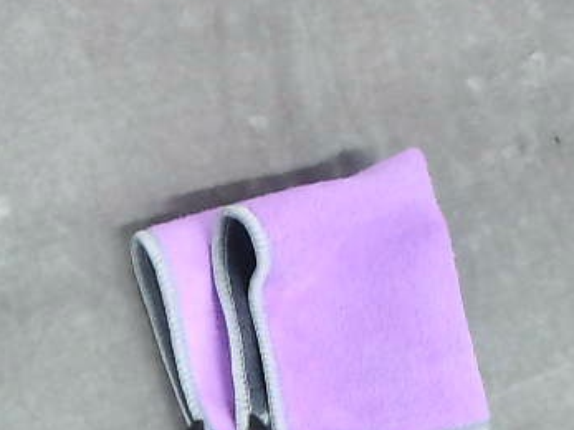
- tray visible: false
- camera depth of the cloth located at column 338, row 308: 34 centimetres
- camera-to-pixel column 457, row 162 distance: 40 centimetres
